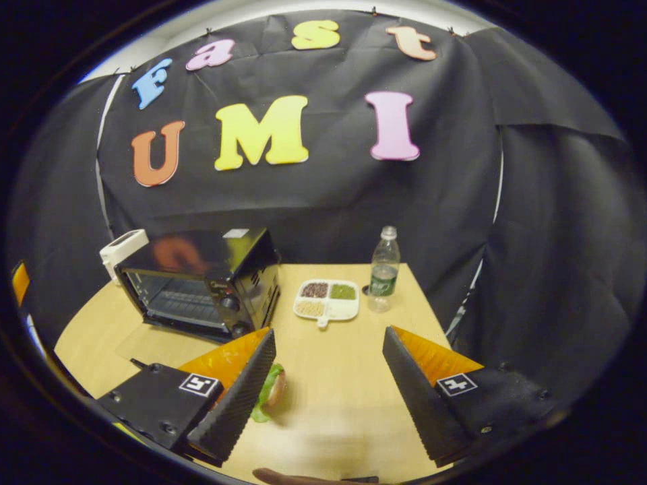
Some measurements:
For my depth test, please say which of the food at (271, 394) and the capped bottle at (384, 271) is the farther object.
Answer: The capped bottle is the farther one.
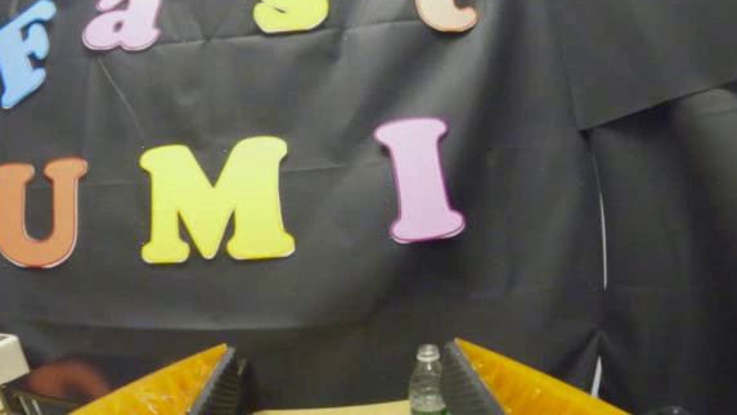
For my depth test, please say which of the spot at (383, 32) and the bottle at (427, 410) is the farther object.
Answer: The spot at (383, 32) is the farther one.
